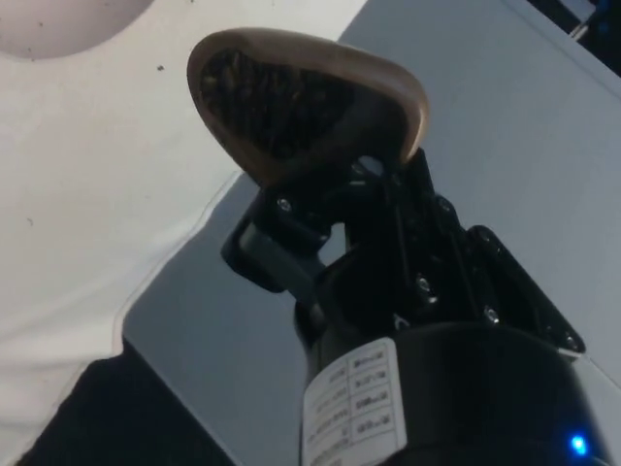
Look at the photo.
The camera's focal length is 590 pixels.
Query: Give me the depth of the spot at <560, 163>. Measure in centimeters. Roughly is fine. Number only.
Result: 103
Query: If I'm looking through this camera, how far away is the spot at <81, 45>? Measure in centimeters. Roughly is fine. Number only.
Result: 29
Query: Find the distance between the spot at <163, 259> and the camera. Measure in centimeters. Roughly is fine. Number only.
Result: 70
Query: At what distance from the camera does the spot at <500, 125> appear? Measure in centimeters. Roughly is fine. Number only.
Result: 102
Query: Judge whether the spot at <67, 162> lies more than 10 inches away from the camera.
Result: Yes
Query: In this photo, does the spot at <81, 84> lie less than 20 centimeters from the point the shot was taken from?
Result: No
